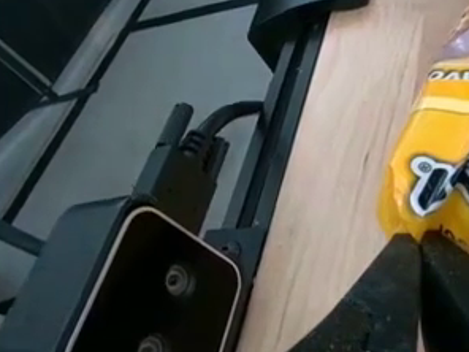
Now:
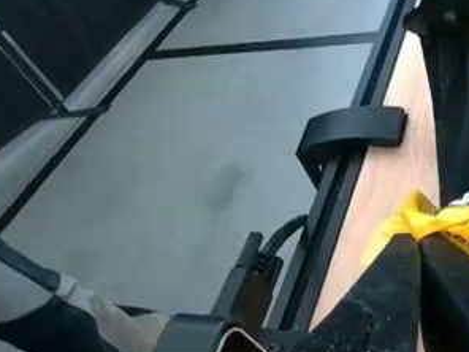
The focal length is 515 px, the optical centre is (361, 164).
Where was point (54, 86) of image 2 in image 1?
[40, 72]
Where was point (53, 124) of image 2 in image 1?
[45, 111]
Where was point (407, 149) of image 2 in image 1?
[376, 7]
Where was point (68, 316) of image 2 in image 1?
hidden
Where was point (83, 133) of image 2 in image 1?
[77, 116]
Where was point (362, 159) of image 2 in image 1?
[323, 30]
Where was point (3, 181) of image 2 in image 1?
[5, 174]
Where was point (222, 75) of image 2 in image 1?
[208, 37]
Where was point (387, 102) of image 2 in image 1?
out of view
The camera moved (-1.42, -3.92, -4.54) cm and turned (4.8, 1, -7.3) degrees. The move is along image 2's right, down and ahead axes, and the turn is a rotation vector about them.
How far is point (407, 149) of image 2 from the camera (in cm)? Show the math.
Match in image 1: (376, 7)
Lens distortion: small
Corrected for the turn = (376, 7) rotated by (-4.8, -1, 7.3) degrees = (383, 56)
Shift in y = 56 - 149 = -93 px
Pixels from centre = 56 - 164 = -108 px
Depth = (focal length · move down - pixels from centre · move ahead) / shift = (515 · (-3.92) - (-108) · (-4.54)) / (-93) = (-2018.8 - 490.32) / (-93) = -2509.12 / (-93) = 27.0 cm
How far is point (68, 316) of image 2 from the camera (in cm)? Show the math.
Match in image 1: hidden, so can't triangulate
Estimated depth ≈ 85.6 cm
